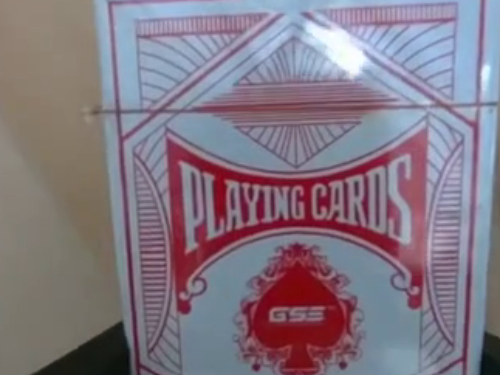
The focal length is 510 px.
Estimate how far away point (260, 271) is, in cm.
8.8
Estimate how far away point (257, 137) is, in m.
0.09
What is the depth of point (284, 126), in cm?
8.4
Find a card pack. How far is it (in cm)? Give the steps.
Pixel: (299, 233)
Opposite edges: (115, 227), (489, 227)
Size in the image = 489 − 115 = 374 px
Real size ≈ 6.5 cm
Distance = focal length × real size ÷ size in the image = 510 × 6.5 ÷ 374 = 8.9 cm
